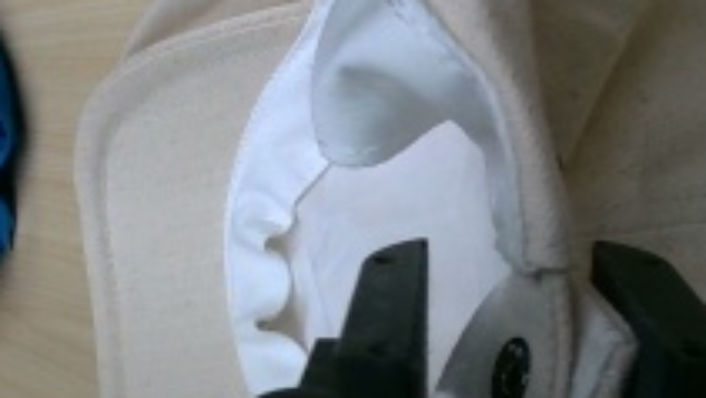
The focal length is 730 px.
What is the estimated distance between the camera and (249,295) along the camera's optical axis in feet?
0.82

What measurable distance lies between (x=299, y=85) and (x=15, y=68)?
174 millimetres

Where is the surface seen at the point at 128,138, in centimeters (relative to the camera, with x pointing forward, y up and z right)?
(26.9, 2.0, -7.7)

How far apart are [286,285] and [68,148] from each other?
137 mm

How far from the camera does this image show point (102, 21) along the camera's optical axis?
1.000 feet

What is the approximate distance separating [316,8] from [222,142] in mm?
60

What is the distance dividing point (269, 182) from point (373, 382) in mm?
171

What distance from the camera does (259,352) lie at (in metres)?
0.25

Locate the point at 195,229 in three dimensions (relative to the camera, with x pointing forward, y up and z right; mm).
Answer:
(271, -11, -56)

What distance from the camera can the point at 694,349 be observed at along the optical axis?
0.07m

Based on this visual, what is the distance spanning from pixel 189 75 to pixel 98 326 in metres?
0.11

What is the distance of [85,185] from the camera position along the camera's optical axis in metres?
0.27

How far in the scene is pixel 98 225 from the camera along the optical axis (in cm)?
27.6

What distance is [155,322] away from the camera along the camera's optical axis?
0.939 ft

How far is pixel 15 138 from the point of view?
1.113 ft

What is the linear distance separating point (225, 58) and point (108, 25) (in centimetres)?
7.9

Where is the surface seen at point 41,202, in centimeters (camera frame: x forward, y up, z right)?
(33.8, -0.2, -13.5)

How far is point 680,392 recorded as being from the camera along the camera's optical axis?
67 mm
